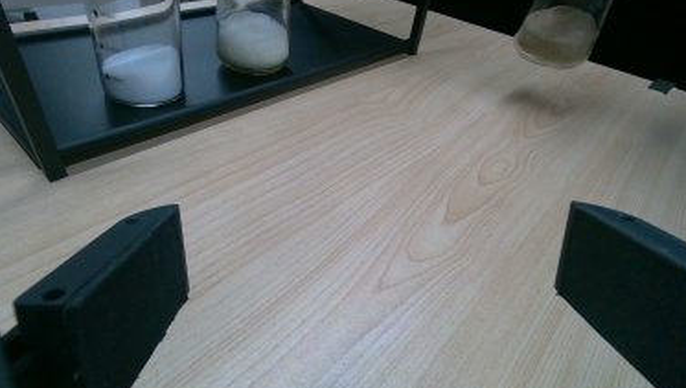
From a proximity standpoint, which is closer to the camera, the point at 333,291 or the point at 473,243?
the point at 333,291

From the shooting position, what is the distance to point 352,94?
388mm

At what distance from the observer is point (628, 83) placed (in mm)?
453

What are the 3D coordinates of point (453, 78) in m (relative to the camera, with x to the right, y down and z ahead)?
(0.126, -0.133, 0.463)

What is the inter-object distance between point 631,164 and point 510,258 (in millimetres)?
184

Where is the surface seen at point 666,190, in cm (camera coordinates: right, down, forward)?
(24.5, -0.3, 30.9)

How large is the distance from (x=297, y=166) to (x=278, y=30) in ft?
0.44

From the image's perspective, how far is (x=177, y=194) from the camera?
232 millimetres

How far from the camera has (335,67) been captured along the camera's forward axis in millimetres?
379

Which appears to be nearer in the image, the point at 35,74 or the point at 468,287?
the point at 468,287

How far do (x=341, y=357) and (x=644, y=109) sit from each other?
1.509 ft

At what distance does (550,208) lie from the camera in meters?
0.28

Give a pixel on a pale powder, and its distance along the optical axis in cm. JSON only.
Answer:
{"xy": [558, 35], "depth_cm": 34.3}

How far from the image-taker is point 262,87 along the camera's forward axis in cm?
32.5

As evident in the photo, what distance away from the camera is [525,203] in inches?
11.13

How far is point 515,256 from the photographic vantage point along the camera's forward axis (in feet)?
0.78

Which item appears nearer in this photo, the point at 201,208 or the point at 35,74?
the point at 201,208

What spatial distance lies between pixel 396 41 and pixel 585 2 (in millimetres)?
184
